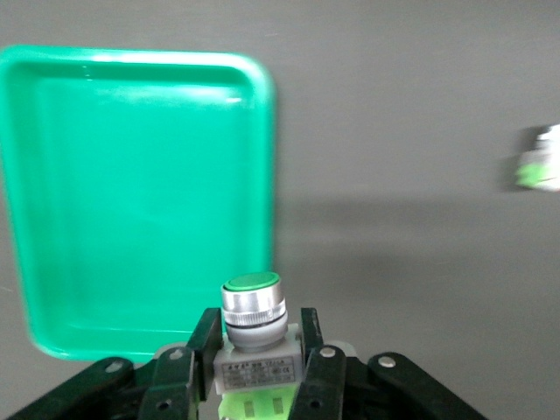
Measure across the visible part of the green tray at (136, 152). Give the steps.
Real size ~ 27.2 cm
Opposite edges: (9, 202), (271, 206)
Size in the image = sqrt((271 - 9)**2 + (206 - 202)**2) = 262 px
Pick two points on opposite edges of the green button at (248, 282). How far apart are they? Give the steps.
Real size ~ 2.5 cm
Opposite edges: (224, 287), (279, 276)
Size in the image = sqrt((279 - 224)**2 + (287 - 276)**2) = 56 px
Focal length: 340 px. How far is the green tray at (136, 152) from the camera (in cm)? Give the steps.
Distance = focal length * real size / size in the image = 340 * 27.2 / 262 = 35.3 cm
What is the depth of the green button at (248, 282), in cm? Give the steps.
Distance = focal length * real size / size in the image = 340 * 2.5 / 56 = 15.2 cm
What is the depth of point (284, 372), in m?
0.14
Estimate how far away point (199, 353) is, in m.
0.12
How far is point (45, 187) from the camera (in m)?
0.36
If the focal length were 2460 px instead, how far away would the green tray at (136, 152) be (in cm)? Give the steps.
Distance = focal length * real size / size in the image = 2460 * 27.2 / 262 = 255.4 cm
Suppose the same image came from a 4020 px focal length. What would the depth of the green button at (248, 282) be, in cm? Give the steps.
Distance = focal length * real size / size in the image = 4020 * 2.5 / 56 = 179.5 cm
